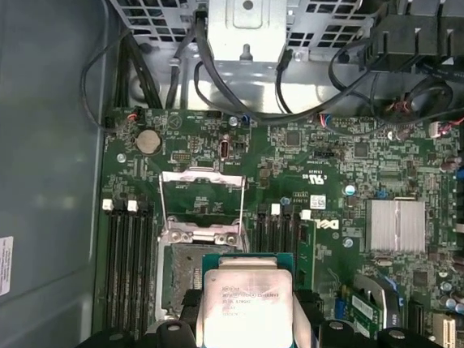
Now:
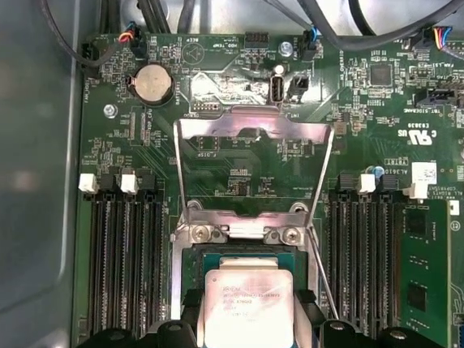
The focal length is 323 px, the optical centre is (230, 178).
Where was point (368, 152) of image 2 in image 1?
[283, 188]
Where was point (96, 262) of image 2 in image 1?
[111, 253]
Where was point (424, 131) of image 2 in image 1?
[319, 176]
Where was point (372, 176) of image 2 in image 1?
[278, 205]
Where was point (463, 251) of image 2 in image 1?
[339, 251]
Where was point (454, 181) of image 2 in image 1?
[336, 207]
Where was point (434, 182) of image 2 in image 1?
[323, 207]
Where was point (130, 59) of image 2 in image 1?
[134, 124]
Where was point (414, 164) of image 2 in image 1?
[311, 196]
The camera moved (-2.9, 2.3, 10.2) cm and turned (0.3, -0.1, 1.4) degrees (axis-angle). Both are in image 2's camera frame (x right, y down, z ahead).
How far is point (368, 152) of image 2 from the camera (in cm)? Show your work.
Same point in image 1: (283, 188)
Lens distortion: small
Without the rotation = (283, 188) rotated by (-0.3, 0.1, -1.4) degrees = (284, 188)
Shift in x = 284 - 368 = -84 px
Pixels from centre = 284 - 230 = 54 px
Depth = (focal length * move right - pixels from centre * move ahead) / shift = (323 * (-2.9) - 54 * 10.2) / (-84) = (-936.7 - 550.8) / (-84) = -1487.5 / (-84) = 17.7 cm
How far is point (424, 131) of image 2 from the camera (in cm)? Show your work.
Same point in image 1: (319, 176)
Lens distortion: small
Without the rotation = (319, 176) rotated by (-0.3, 0.1, -1.4) degrees = (320, 176)
Shift in x = 320 - 424 = -104 px
Pixels from centre = 320 - 230 = 90 px
Depth = (focal length * move right - pixels from centre * move ahead) / shift = (323 * (-2.9) - 90 * 10.2) / (-104) = (-936.7 - 918) / (-104) = -1854.7 / (-104) = 17.8 cm
